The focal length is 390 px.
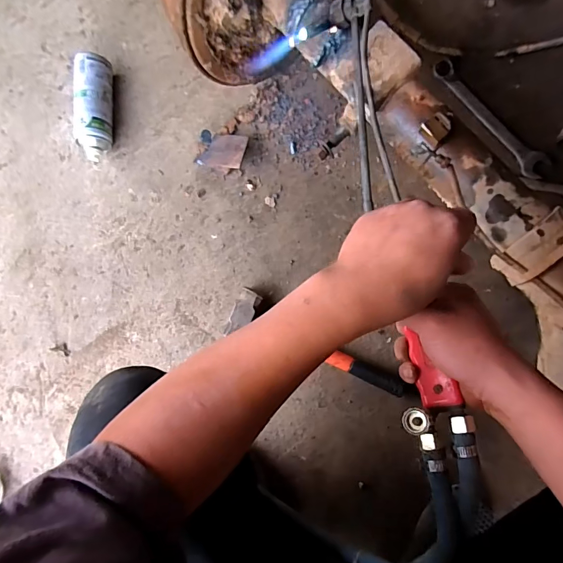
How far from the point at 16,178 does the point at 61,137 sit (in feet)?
0.414

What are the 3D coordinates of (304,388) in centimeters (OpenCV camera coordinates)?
(4.1, 19.3, 68.4)

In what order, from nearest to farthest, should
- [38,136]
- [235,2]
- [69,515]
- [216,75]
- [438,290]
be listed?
[69,515], [438,290], [235,2], [216,75], [38,136]

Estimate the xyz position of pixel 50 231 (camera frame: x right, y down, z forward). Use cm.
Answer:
(-46.2, -9.5, 80.2)

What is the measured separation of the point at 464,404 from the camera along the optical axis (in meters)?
0.324

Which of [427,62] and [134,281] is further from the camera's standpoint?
[134,281]

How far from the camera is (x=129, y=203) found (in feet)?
2.564

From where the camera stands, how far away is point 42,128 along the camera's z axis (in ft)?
2.696

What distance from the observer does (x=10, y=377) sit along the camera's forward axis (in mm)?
794

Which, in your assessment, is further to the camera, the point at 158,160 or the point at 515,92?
the point at 158,160

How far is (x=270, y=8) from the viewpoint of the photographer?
0.580 m

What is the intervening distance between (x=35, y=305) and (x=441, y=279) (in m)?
0.798

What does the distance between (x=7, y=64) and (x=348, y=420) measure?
96.8 cm

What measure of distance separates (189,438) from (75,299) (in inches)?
25.22

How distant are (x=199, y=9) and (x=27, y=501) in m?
0.572

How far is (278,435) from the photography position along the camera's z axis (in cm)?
67.9

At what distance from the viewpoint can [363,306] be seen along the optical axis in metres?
0.273

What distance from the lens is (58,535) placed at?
20.8 cm

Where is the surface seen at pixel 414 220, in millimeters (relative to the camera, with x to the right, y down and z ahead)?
(98, -43, 292)

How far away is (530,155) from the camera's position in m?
0.649

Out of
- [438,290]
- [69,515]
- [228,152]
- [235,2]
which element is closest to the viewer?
[69,515]

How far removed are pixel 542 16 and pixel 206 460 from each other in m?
0.827

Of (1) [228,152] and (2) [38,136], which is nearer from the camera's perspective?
(1) [228,152]
